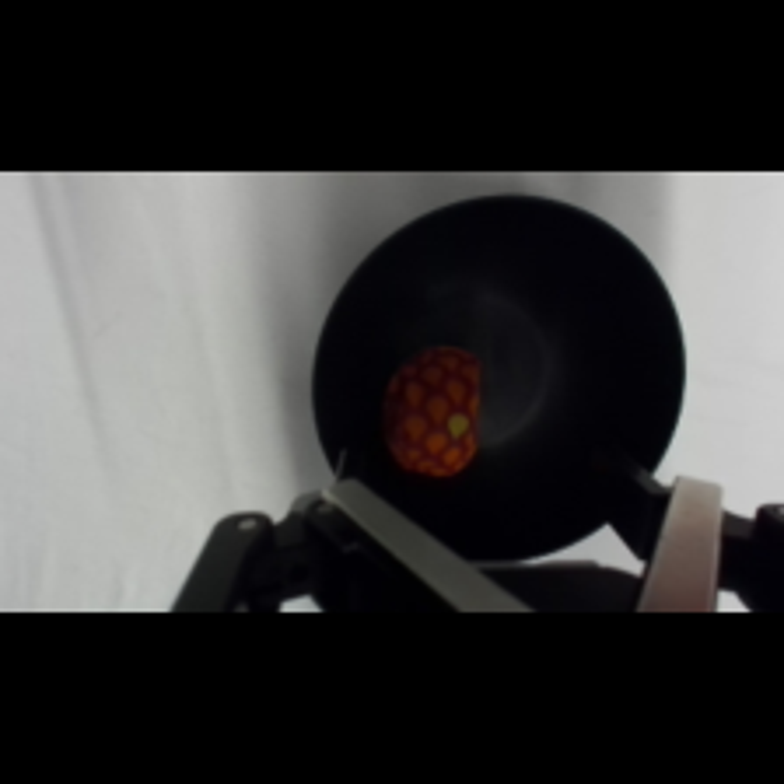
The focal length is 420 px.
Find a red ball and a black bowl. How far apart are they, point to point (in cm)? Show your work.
Red ball: pixel (432, 414), depth ~ 23.7 cm
Black bowl: pixel (509, 376), depth ~ 25.2 cm
Gap in the image plane ~ 5.2 cm
Depth gap = 25.2 - 23.7 = 1.5 cm
Straight-line distance = sqrt(gap in the image plane**2 + depth gap**2) = sqrt(5.2**2 + 1.5**2) = 5.4 cm
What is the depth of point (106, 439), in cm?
25.0
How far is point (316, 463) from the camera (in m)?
0.261
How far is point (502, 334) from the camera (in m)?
0.246
